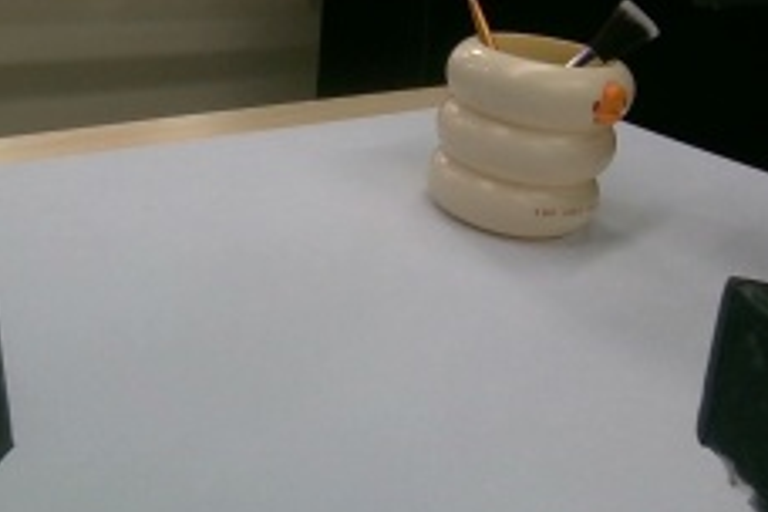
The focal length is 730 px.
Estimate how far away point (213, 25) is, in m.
1.726
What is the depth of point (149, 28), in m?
1.631
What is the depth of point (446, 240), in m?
0.406
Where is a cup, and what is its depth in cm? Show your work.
Pixel: (530, 112)
Endpoints: (440, 118), (615, 153)
Span in pixels = √((615 - 440)² + (153 - 118)²) = 178 px
Actual span ≈ 9.6 cm
Depth = focal length · actual span / span in pixels = 730 · 9.6 / 178 = 39.4 cm
